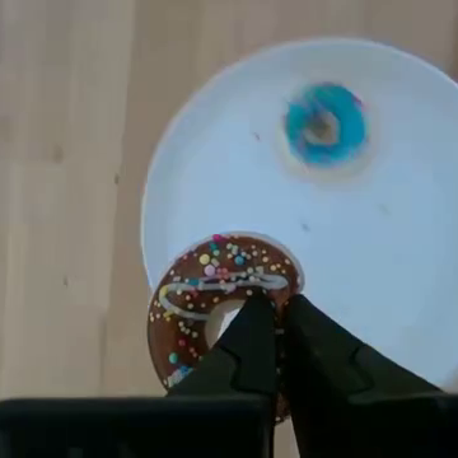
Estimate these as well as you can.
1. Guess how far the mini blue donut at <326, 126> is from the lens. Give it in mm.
~218mm.
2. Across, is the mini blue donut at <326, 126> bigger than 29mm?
Yep.
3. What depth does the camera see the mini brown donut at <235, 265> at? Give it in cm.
~10.7cm.
